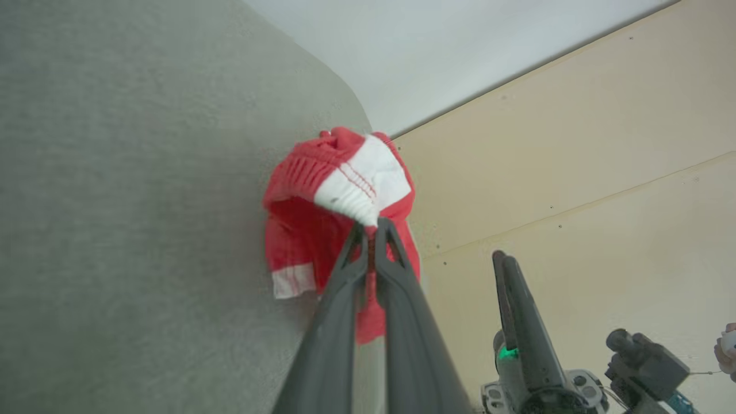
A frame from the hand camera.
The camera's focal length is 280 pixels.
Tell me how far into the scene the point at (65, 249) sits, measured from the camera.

97 millimeters

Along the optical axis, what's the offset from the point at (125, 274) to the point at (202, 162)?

55 millimeters

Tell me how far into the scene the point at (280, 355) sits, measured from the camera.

183 millimeters

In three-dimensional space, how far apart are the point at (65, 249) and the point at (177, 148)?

75 millimeters

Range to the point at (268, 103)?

266 millimeters

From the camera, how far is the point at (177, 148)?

155 millimeters

